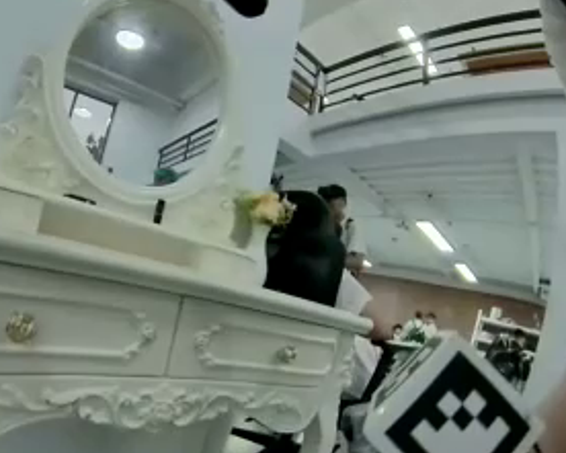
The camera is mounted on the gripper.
Q: Find the depth of the spot at pixel (409,62). Roughly is fine.
A: In camera coordinates, the spot at pixel (409,62) has a depth of 140 in.
Q: At which pixel can you see the white carved dressing table, and how far away, in inches?
A: (66,337), 10 in
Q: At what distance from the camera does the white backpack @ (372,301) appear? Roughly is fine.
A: I don't see any white backpack in this image.
Q: Give me the depth of the spot at pixel (115,386). Roughly is fine.
A: In camera coordinates, the spot at pixel (115,386) has a depth of 12 in.
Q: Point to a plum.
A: I can't tell, because I don't see any plum.
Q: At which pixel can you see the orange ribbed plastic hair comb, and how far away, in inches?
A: This image doesn't seem to have an orange ribbed plastic hair comb in it.
